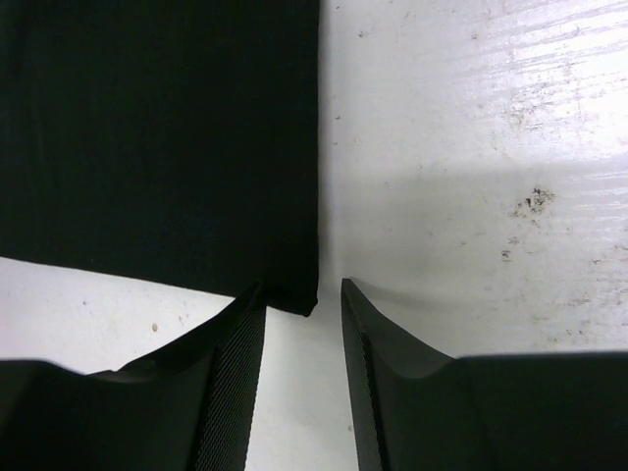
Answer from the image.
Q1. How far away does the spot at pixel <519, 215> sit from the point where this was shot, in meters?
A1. 0.12 m, roughly.

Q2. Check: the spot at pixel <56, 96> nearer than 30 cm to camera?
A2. Yes.

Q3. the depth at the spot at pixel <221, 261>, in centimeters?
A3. 18 cm or so.

